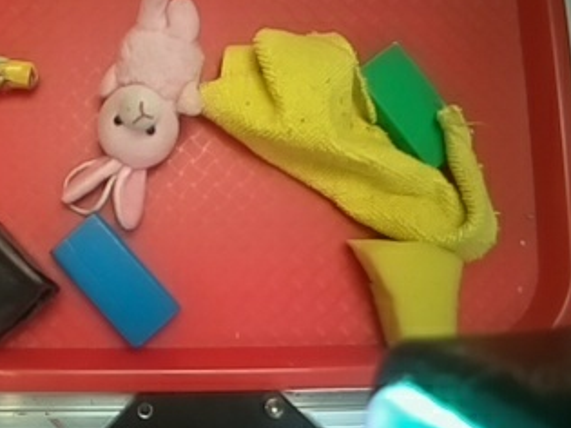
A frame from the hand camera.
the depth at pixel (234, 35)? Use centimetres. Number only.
30.3
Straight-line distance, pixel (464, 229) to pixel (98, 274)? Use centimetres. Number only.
17.1
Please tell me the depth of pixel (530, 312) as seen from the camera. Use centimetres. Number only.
32.4
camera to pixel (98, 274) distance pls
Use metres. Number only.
0.263
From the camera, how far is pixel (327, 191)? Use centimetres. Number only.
29.4
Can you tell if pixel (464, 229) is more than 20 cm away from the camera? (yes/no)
yes
